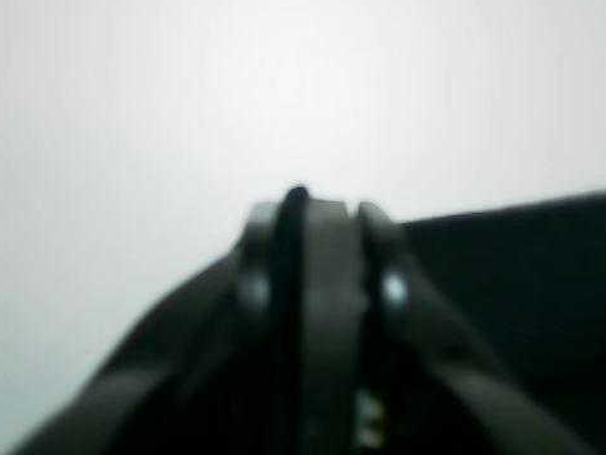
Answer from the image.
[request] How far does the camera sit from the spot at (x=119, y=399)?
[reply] ~0.076 m
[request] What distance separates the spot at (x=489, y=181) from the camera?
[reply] ~0.140 m
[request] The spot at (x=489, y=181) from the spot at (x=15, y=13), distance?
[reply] ~0.096 m
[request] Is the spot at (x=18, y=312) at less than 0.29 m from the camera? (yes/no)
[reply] yes
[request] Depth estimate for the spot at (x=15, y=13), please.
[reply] ~0.133 m
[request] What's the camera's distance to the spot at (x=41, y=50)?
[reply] ~0.133 m
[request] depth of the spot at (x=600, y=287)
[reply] ~0.140 m
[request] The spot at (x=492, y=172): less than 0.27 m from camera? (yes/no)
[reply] yes
